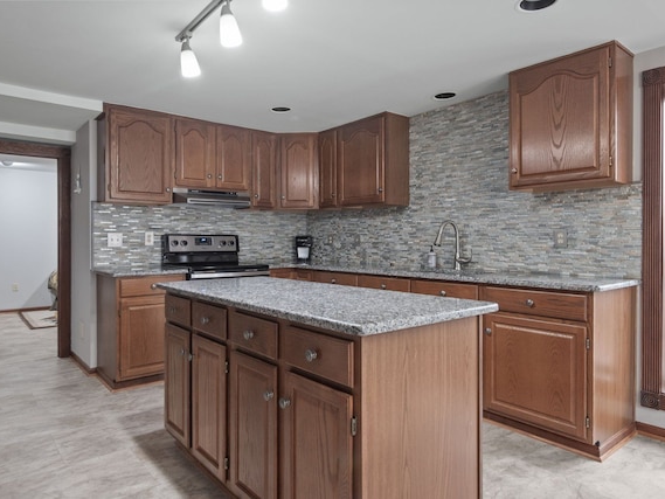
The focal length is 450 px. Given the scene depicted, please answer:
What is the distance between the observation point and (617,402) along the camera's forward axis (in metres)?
2.51

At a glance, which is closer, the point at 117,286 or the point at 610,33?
the point at 610,33

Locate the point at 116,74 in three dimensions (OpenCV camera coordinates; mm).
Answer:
(-1401, -1136, 2915)

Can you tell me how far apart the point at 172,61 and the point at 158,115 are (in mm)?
1165

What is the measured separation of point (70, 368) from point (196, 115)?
97.8 inches

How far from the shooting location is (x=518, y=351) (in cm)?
260

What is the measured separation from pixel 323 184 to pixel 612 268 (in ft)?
8.63

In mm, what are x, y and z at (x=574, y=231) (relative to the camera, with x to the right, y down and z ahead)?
(1525, -111, 2906)

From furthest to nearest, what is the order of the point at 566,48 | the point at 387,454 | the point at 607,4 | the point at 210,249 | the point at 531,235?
1. the point at 210,249
2. the point at 531,235
3. the point at 566,48
4. the point at 607,4
5. the point at 387,454

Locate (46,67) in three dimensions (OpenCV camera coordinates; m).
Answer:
(-1.78, -1.13, 2.79)

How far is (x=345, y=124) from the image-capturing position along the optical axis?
14.0 ft

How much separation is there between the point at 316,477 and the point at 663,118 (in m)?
2.66

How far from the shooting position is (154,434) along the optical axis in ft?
8.57

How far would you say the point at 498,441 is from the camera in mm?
2539

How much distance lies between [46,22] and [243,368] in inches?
78.0

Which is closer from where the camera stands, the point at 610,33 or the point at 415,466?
the point at 415,466

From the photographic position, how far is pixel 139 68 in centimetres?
282

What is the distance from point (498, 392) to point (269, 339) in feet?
5.67

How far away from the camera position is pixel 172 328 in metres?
2.31

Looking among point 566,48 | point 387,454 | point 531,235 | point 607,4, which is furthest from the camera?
point 531,235

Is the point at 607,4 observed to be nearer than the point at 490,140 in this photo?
Yes

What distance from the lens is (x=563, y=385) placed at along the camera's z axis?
242 centimetres

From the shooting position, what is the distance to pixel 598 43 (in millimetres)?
2505
